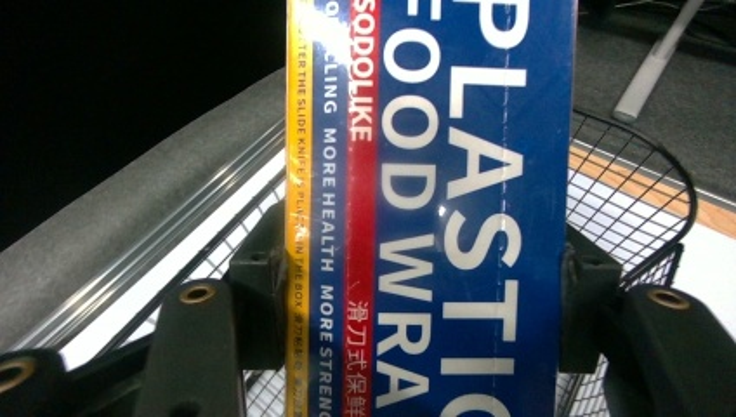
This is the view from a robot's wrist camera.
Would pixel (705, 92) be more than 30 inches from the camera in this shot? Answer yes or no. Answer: yes
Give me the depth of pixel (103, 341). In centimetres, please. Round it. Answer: ~32 centimetres
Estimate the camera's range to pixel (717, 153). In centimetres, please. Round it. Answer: ~110 centimetres
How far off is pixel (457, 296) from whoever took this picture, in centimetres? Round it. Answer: ~6 centimetres
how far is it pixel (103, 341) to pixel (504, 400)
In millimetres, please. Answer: ~369 millimetres
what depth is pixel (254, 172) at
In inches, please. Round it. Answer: ~16 inches
